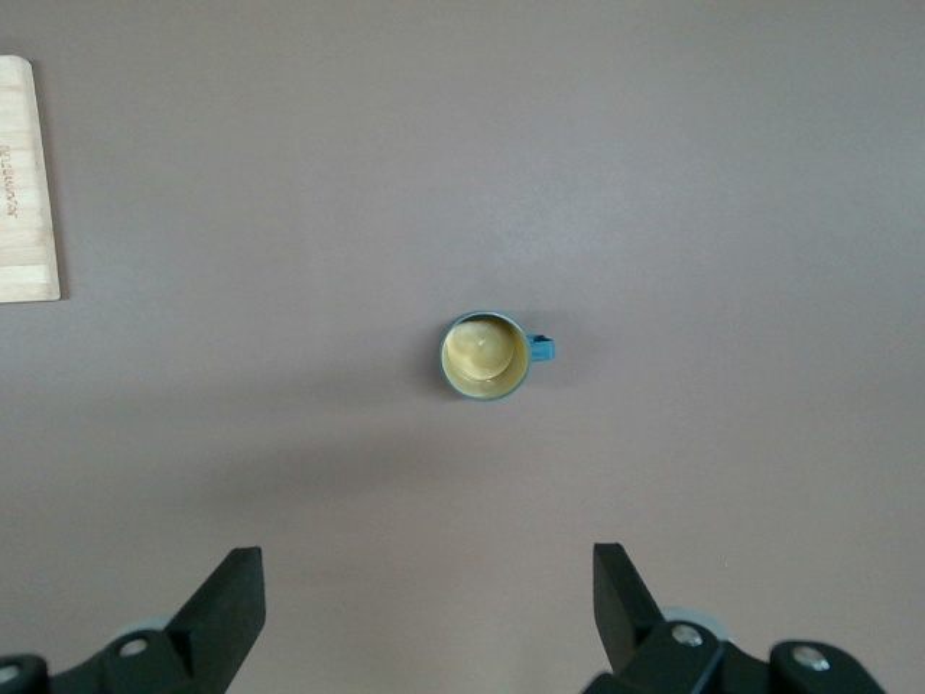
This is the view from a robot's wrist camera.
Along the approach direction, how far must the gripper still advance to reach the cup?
17.2 in.

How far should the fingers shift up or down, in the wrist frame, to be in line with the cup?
Up 0.2 in.

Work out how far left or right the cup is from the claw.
Right 1.6 in.

